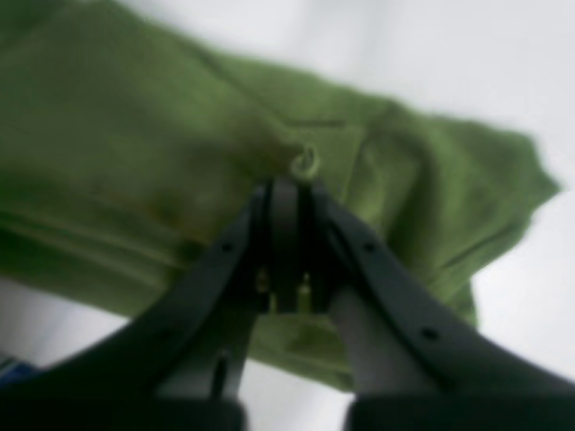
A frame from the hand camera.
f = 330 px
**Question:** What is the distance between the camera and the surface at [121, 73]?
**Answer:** 14.6 centimetres

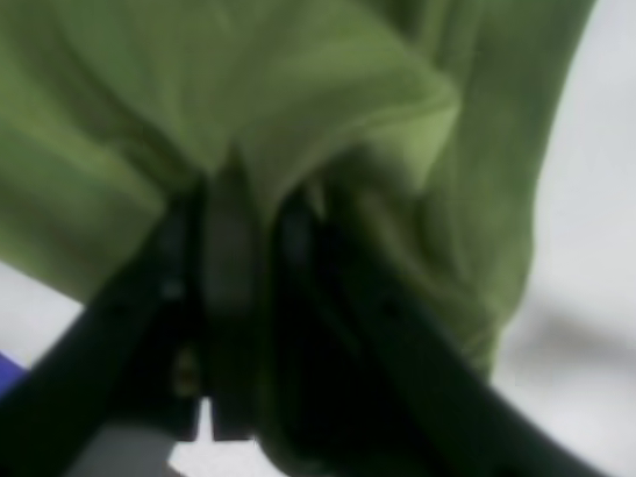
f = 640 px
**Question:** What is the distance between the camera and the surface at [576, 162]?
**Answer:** 15.5 centimetres

